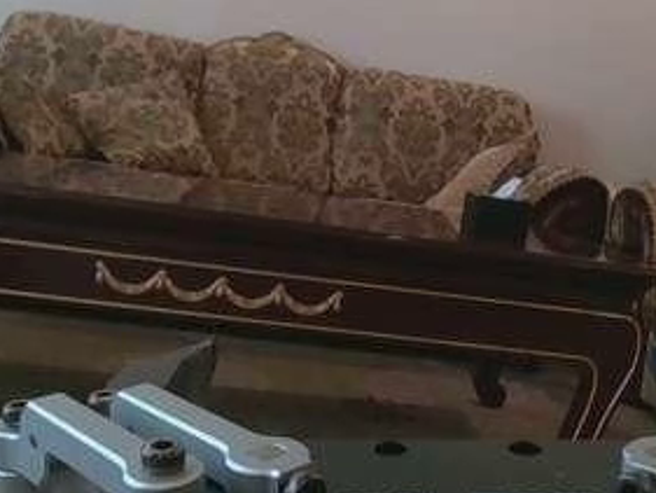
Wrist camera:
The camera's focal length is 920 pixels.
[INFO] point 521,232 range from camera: 72 inches.
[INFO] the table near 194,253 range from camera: 64 inches.
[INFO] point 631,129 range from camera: 145 inches.
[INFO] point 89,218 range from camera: 63 inches.
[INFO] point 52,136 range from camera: 111 inches.
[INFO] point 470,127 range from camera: 130 inches.
